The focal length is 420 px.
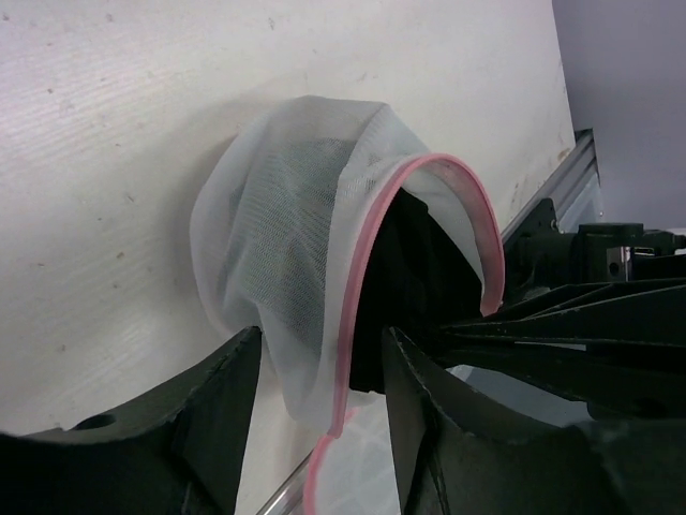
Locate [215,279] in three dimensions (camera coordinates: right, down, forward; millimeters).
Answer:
(-69, 10, 215)

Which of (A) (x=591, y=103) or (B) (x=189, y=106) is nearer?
(B) (x=189, y=106)

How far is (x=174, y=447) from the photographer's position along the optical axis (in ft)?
0.222

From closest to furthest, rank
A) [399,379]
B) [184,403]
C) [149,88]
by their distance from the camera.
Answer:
[184,403] → [399,379] → [149,88]

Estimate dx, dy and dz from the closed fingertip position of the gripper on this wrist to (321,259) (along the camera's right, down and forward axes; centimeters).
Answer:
(-0.3, -2.5, 1.9)

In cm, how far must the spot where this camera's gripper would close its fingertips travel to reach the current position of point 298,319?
2.8

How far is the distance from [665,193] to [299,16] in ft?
2.093

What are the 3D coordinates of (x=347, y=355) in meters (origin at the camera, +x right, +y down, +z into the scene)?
(-0.001, 0.034, 0.151)

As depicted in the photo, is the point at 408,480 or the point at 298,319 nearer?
the point at 408,480

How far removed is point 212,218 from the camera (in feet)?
0.713

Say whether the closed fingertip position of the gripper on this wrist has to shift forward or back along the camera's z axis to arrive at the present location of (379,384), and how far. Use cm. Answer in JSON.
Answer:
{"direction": "forward", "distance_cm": 2.7}

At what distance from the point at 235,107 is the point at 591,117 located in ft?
1.997

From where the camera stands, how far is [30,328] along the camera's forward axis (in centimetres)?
18.7

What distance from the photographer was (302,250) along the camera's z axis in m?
0.171

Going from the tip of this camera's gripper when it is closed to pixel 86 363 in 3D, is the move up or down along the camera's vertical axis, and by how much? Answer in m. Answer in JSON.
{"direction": "down", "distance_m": 0.026}

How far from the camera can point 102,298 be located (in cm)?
20.7

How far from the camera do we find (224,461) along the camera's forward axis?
0.097 metres

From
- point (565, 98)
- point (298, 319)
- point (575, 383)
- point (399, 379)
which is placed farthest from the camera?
point (565, 98)

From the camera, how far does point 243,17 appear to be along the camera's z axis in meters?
0.252

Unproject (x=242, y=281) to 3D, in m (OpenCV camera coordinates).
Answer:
(-0.048, 0.009, 0.187)

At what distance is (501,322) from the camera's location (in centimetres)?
16.3

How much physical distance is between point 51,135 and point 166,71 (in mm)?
67

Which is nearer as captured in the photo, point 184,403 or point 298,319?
point 184,403

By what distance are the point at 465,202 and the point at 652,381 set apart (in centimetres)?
10.1

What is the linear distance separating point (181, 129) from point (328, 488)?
270mm

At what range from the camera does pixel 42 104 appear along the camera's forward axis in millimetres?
187

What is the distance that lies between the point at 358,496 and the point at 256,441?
0.385 ft
